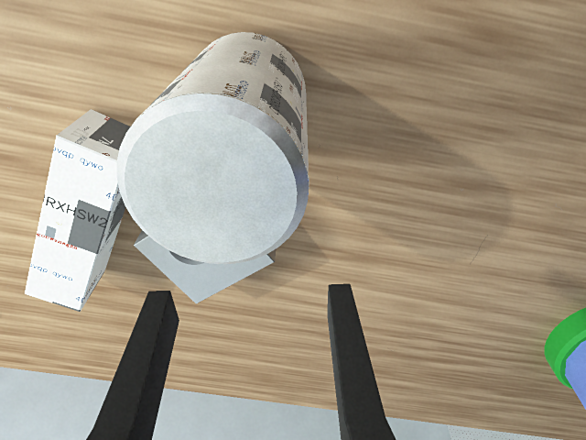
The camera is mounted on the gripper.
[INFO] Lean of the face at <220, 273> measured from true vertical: 90 degrees
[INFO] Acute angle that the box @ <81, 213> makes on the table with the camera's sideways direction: 64 degrees
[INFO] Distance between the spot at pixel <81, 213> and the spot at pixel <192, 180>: 133 millimeters
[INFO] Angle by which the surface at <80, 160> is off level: 0 degrees
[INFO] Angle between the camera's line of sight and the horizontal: 58 degrees
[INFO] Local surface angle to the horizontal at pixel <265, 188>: 0 degrees
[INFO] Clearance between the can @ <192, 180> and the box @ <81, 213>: 35 millimeters
